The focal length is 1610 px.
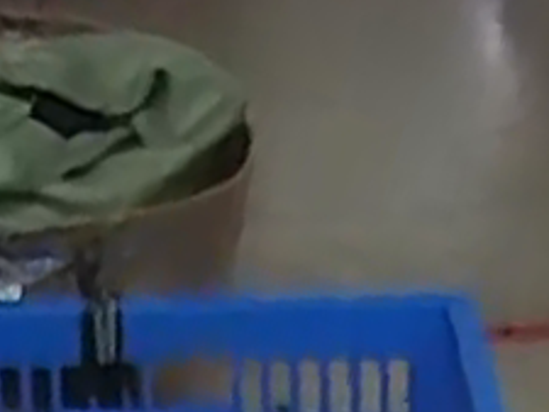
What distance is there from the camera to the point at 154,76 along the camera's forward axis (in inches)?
69.91

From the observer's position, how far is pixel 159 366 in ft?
5.007

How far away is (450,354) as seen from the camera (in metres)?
1.460

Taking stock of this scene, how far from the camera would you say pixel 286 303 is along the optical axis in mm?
1497

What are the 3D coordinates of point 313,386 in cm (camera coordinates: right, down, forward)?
(3.7, 17.0, 152.5)

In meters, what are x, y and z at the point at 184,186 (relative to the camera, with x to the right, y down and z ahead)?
(-0.094, -0.021, 1.700)

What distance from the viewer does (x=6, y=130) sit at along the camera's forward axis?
1.582 metres

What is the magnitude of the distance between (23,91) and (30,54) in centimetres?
4.1

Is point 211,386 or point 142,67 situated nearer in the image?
point 211,386

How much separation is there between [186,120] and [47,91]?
0.494ft

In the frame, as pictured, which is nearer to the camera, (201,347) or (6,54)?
(201,347)

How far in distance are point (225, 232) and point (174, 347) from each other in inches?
8.31

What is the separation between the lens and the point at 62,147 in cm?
161.2

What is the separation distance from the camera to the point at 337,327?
148.5 centimetres

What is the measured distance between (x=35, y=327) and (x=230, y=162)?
13.81 inches

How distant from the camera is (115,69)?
5.795ft

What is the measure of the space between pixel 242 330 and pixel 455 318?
0.645 feet

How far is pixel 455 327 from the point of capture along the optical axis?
1.463m

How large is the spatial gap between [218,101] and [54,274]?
0.279 m

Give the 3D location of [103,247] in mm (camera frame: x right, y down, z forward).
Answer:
(-165, 40, 1587)

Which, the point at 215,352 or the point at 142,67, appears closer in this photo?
the point at 215,352
